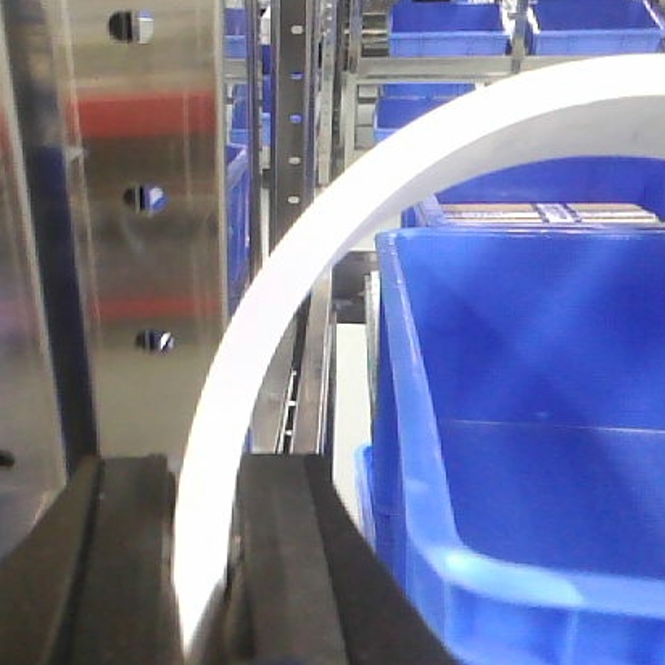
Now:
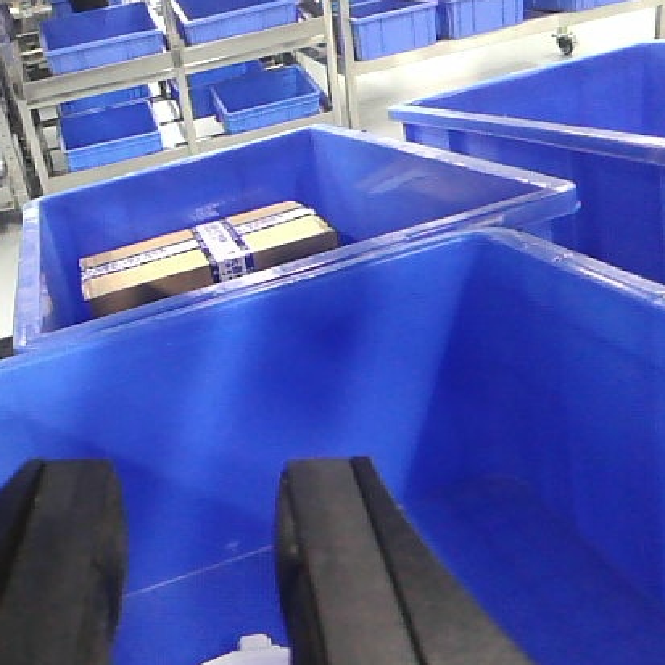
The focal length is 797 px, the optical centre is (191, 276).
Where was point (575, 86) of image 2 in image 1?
out of view
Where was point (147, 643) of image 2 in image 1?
[465, 449]
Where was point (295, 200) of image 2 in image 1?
[638, 204]
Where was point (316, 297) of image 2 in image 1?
out of view
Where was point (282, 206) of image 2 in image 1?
[624, 206]
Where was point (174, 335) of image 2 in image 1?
[554, 246]
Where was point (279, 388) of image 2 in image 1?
[620, 310]
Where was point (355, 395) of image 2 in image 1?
out of view
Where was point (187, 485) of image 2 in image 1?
[522, 359]
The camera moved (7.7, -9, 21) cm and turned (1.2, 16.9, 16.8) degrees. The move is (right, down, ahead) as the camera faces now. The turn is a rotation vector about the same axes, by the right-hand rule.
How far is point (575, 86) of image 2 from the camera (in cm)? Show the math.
Match in image 1: out of view, so can't triangulate
Depth: about 93.4 cm
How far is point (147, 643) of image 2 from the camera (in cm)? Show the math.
Match in image 1: (465, 449)
Lens distortion: small
Corrected for the turn = (465, 449) rotated by (-1.2, -16.9, -16.8) degrees = (261, 407)
Disparity in y = 407 - 643 = -236 px
Pixels from centre = 407 - 276 = 131 px
Depth = (focal length * move down - pixels from centre * move ahead) / disparity = (797 * (-9) - 131 * 21) / (-236) = (-7173 - 2751) / (-236) = -9924 / (-236) = 42.1 cm
